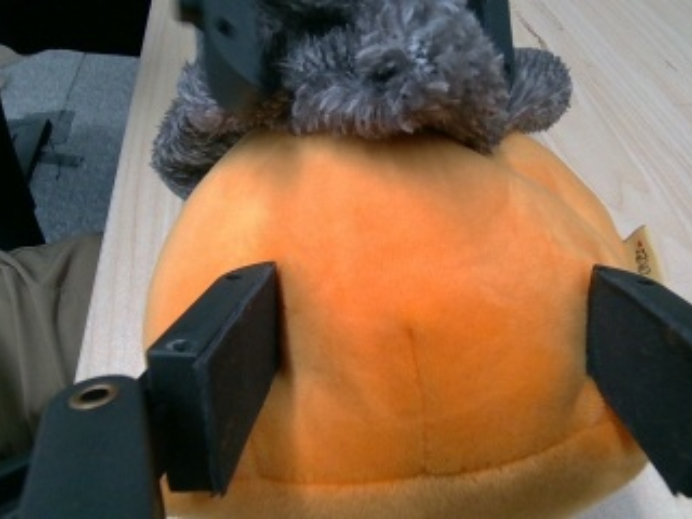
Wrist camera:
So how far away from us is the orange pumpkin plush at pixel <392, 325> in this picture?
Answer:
8.2 cm.
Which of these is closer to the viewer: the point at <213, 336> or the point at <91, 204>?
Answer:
The point at <213, 336>.
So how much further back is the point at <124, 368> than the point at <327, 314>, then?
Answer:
8.6 cm.
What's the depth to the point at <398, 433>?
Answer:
8.1 cm.
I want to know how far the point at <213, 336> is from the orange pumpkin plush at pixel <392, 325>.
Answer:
3.1 cm.
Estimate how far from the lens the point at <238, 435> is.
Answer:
7.1 cm.
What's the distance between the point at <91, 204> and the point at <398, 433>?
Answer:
122.7 cm.
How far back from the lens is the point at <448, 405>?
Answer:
8.0 cm.
